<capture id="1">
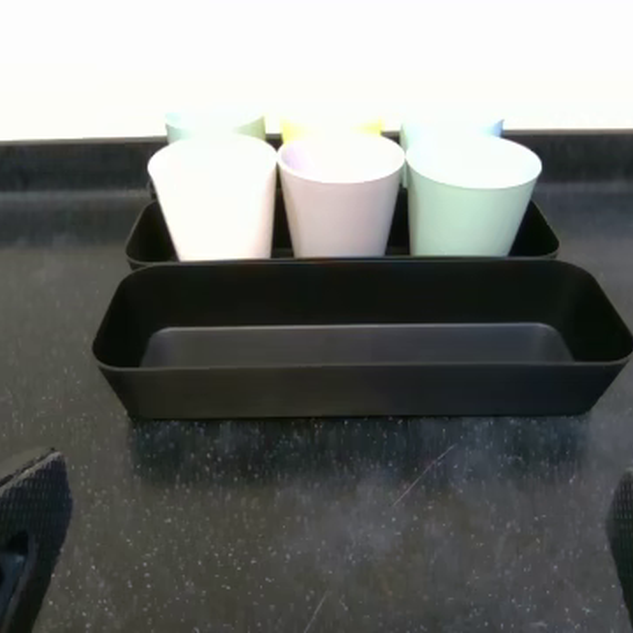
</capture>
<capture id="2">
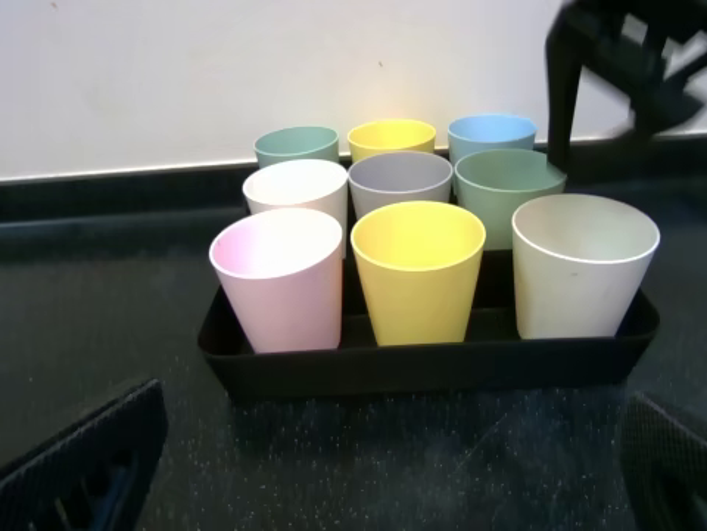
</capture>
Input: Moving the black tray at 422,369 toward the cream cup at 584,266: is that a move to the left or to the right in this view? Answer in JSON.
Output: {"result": "right"}
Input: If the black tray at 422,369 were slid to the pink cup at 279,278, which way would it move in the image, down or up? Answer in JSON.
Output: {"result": "up"}
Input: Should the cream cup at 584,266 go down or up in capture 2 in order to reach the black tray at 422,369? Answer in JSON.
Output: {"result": "down"}
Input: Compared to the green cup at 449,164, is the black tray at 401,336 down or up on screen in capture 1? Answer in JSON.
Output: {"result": "down"}
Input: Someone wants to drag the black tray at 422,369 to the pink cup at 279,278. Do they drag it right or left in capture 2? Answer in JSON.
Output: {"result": "left"}
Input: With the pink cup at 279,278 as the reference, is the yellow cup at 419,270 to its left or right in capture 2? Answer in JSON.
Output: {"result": "right"}
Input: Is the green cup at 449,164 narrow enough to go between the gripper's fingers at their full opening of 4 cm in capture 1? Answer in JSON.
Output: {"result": false}
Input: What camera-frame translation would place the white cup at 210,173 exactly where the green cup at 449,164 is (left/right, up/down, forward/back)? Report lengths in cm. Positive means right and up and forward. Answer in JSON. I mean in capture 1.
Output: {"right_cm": 14.8, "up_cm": 0.5, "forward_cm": 0.0}
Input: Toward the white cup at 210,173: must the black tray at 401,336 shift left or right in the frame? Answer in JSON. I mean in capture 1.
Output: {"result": "left"}
